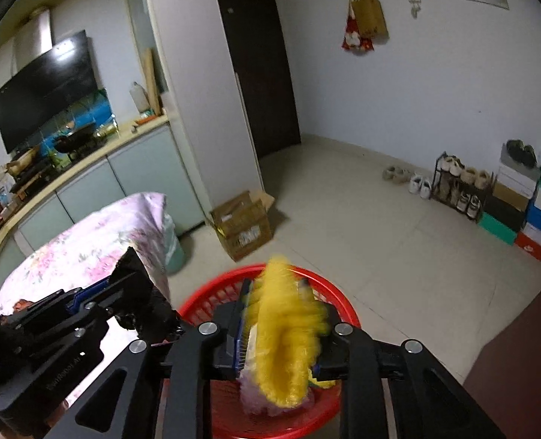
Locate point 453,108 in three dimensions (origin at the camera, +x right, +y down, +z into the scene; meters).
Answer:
(1.172, -0.742, 1.013)

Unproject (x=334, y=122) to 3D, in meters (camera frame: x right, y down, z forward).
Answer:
(0.591, -0.918, 1.981)

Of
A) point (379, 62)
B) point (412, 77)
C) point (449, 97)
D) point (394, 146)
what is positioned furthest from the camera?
point (394, 146)

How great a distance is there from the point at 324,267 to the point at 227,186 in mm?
636

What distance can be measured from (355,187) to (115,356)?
5.329 ft

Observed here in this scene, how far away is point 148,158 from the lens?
1104 mm

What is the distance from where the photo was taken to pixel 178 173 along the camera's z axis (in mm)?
1257

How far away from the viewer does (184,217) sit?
1.401 meters

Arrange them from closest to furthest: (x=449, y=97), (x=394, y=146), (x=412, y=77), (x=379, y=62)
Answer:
(x=449, y=97) < (x=412, y=77) < (x=379, y=62) < (x=394, y=146)

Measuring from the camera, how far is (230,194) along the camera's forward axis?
1.208m

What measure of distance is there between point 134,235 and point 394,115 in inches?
70.74

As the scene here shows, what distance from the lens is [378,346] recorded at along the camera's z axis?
0.066 meters

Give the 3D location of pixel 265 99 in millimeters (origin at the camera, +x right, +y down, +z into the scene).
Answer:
(-52, -1145, 1994)

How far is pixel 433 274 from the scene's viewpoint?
0.875 m

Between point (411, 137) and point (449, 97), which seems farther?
point (411, 137)

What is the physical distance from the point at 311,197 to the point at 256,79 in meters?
1.248

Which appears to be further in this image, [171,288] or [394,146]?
[394,146]

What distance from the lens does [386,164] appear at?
1.727 m

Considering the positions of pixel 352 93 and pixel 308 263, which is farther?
pixel 352 93

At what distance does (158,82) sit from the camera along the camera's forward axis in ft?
3.117

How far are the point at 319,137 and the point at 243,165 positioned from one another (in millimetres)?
1358

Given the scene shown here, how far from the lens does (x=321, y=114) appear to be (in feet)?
6.713

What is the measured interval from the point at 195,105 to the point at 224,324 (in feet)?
3.380
